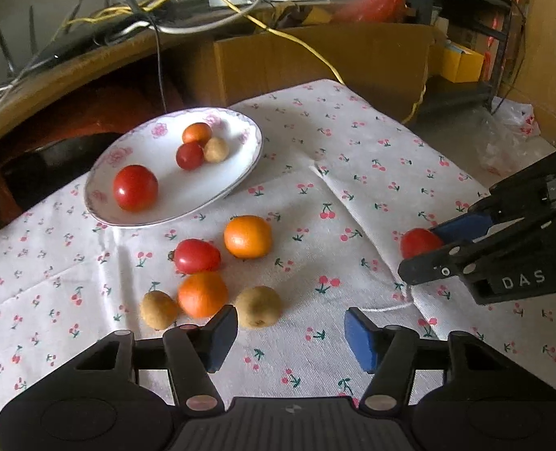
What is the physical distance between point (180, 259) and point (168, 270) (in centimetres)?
2.6

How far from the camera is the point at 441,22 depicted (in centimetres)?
69.7

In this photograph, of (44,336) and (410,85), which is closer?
(44,336)

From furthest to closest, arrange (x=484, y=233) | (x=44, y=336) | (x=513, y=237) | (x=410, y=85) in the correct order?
(x=410, y=85) > (x=44, y=336) > (x=484, y=233) > (x=513, y=237)

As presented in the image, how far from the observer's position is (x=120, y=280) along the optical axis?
21.5 centimetres

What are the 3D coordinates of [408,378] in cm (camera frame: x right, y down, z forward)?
(3.3, 3.9, 6.6)

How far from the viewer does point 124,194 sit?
0.758ft

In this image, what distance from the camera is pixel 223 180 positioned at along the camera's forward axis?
0.270 meters

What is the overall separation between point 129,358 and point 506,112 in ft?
3.911

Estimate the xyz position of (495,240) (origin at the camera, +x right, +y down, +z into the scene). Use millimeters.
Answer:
(102, 6, 116)

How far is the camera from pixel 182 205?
10.08 inches

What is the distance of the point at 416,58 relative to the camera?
472 mm

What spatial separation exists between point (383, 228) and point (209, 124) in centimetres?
21.6

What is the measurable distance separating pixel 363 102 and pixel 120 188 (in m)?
0.303

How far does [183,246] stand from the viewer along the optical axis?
0.206 meters

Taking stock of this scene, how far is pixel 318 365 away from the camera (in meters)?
0.167

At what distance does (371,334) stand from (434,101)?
0.862 meters

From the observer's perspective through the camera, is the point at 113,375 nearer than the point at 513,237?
Yes

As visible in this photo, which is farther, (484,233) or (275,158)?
(275,158)

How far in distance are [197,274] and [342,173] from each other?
16.3cm

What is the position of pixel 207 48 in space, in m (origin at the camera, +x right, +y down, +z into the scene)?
(-0.097, -0.238, 0.350)

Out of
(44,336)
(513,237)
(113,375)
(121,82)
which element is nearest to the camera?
(113,375)

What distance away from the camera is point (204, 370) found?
73mm
